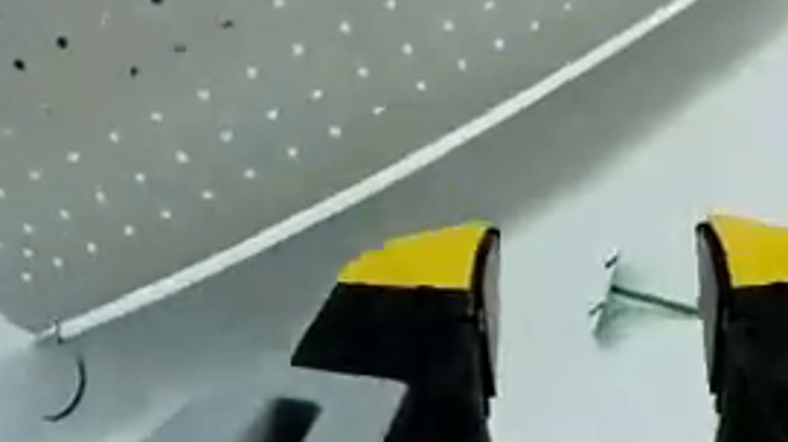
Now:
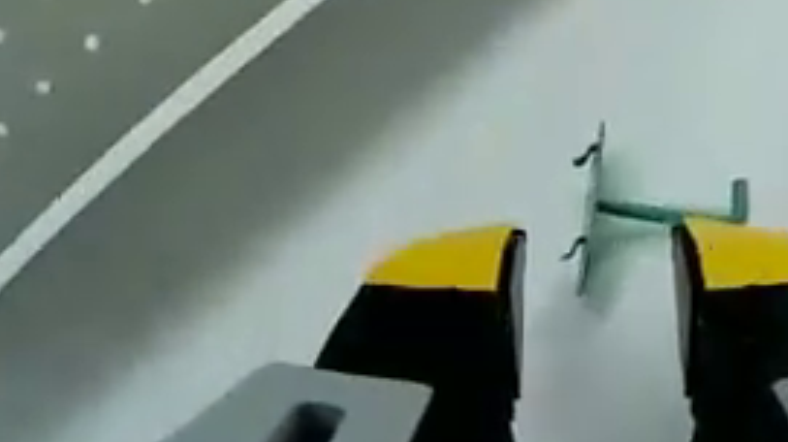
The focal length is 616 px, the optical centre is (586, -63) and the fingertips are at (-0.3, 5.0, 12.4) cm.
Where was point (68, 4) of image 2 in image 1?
[224, 114]
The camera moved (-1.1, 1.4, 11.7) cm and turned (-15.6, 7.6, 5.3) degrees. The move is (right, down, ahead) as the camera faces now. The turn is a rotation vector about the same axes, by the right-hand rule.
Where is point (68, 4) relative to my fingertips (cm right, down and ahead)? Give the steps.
In image 1: (224, 114)
Lens distortion: too large to triangulate
Depth by eye ~ 14.4 cm
Right of the camera ~ -16.6 cm
Down from the camera ~ 2.1 cm
Offset = (right, down, depth) - fingertips = (-16.6, 2.1, 14.4) - (-0.3, 5.0, 12.4) = (-16.3, -2.9, 2.0) cm
Would closing now pinch that exact spot? no
